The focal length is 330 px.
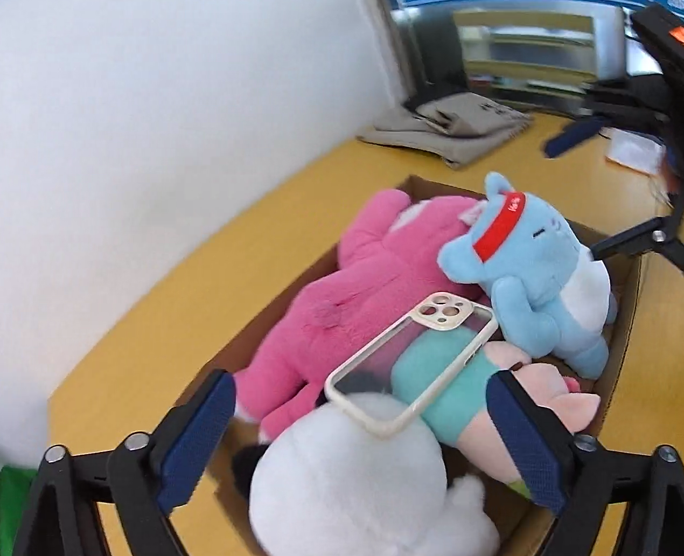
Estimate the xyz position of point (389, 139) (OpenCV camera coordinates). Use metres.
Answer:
(0.119, -0.361, 0.806)

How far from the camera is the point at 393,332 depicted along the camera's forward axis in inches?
12.00

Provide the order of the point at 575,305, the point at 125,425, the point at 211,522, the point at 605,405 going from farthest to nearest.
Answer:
the point at 125,425 > the point at 211,522 > the point at 575,305 > the point at 605,405

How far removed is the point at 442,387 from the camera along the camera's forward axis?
0.804 feet

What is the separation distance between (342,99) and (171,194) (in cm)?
55.7

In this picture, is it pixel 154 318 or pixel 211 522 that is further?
pixel 154 318

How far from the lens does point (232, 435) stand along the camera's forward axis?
15.13 inches

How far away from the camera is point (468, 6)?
633mm

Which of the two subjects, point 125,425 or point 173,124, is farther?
point 173,124

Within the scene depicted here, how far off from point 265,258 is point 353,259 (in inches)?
11.51

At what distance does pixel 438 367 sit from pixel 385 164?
623 mm

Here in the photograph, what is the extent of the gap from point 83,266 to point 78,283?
4.1 centimetres

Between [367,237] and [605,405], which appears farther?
[367,237]

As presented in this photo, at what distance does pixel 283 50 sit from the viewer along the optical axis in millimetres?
704

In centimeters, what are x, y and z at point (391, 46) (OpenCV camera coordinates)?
(14.7, -73.9, 86.2)

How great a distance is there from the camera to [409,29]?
0.83 metres

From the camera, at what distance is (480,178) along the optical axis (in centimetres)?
61.7

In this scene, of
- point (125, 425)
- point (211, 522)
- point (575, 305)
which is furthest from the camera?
point (125, 425)

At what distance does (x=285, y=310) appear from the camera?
0.42m

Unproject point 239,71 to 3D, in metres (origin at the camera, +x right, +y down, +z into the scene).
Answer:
(-0.254, -0.497, 0.662)

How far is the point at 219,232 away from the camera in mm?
801

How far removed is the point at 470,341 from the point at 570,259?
0.394ft

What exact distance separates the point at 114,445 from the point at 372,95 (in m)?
1.14
